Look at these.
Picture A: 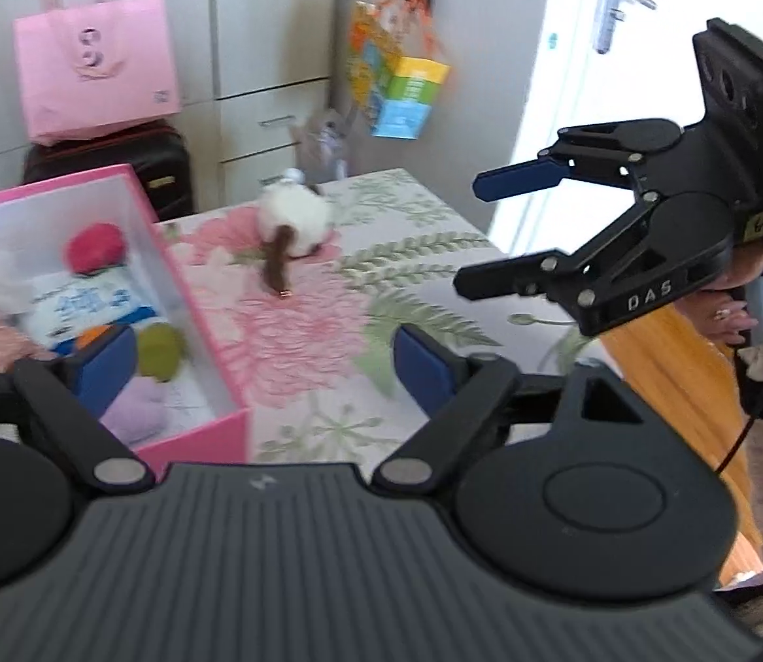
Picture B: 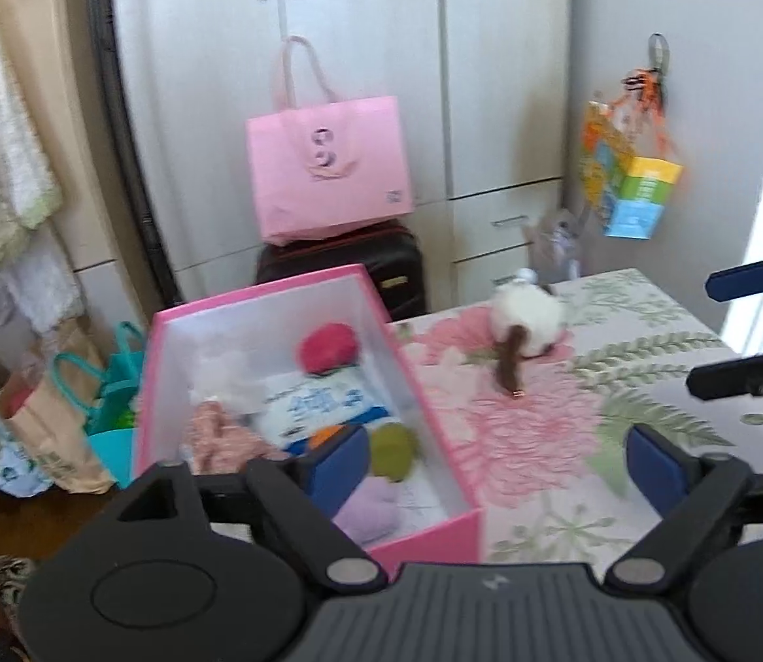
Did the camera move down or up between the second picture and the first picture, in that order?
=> Down.
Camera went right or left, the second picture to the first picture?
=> Right.
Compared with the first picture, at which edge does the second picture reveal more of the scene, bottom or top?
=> Top.
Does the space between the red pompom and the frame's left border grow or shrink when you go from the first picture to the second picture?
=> Grow.
